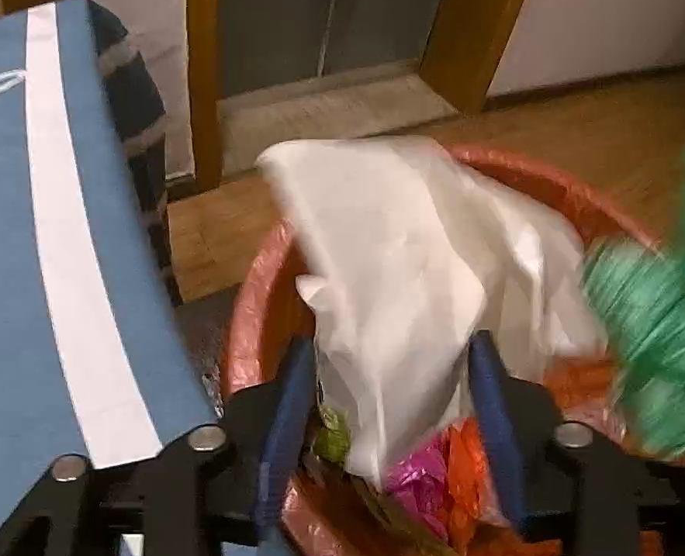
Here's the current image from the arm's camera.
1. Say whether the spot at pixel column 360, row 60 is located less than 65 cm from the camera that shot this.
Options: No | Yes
No
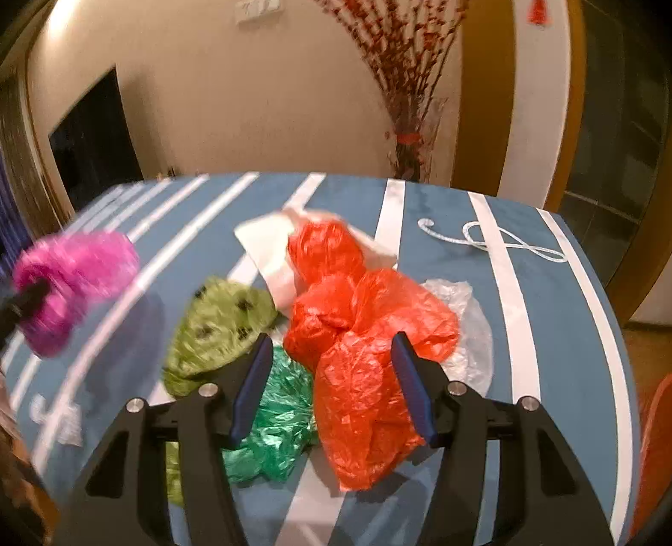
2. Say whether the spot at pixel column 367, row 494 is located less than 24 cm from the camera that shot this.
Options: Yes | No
Yes
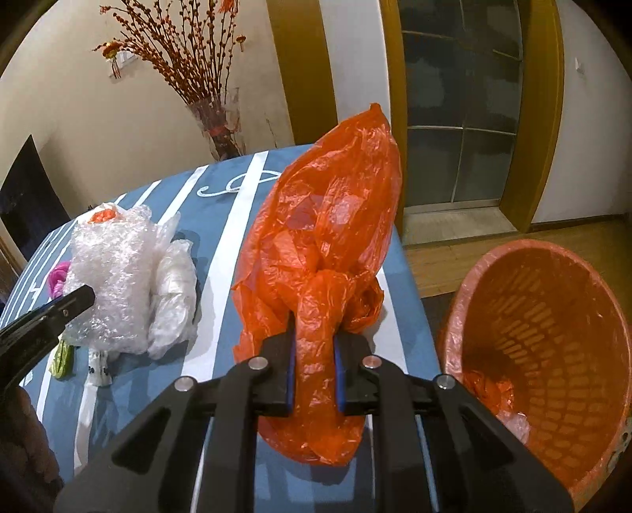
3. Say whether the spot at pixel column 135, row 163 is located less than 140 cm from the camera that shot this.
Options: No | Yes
Yes
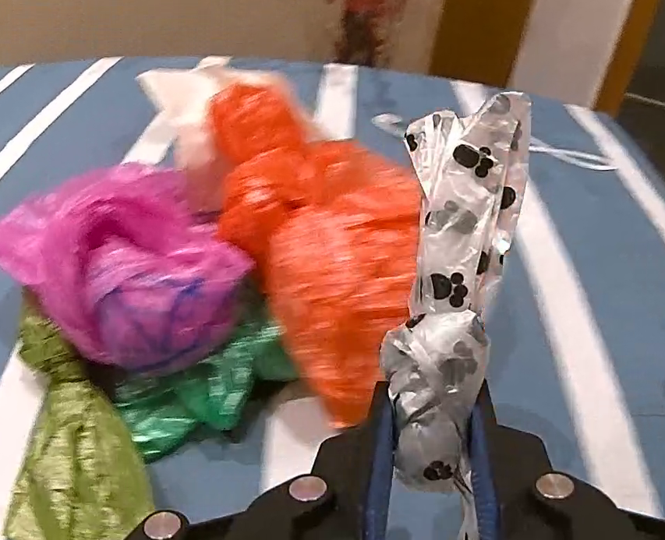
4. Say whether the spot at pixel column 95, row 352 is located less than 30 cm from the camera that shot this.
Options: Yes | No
Yes
